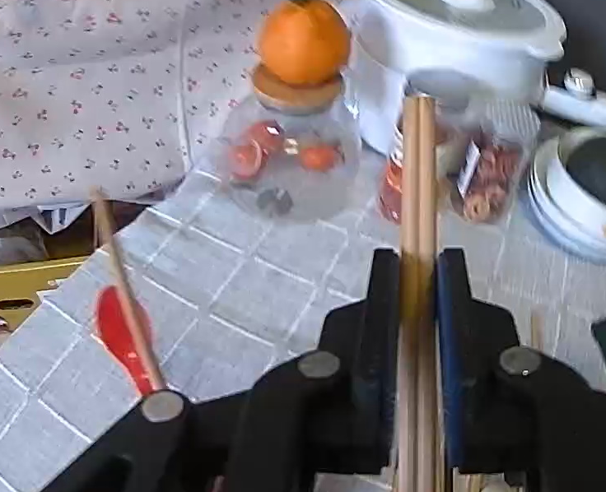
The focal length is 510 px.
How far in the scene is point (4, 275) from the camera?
556 millimetres

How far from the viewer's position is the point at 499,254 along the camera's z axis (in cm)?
47.1

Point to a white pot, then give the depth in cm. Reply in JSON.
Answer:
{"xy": [456, 39], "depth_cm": 41.0}

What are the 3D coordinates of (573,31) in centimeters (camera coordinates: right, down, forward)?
(44.5, -35.0, 69.9)

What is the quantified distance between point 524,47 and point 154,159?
46.5 cm

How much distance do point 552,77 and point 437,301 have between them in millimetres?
525

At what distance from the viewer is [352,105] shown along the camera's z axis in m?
0.53

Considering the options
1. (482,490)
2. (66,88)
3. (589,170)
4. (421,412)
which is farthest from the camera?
(66,88)

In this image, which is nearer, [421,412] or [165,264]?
[421,412]

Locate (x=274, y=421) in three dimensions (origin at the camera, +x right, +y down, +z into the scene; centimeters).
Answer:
(-0.5, 2.6, 7.2)

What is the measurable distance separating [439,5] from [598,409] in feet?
1.58

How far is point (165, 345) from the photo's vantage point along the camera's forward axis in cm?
38.4

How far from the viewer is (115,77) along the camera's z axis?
57.5 centimetres

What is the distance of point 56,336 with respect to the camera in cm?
37.5

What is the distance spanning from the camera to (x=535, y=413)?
67mm

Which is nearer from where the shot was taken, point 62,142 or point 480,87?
point 480,87

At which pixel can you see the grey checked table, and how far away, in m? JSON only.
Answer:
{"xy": [242, 268], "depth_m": 0.442}

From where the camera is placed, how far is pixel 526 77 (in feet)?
1.47

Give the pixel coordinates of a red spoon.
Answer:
(126, 344)

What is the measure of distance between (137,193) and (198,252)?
0.761 feet
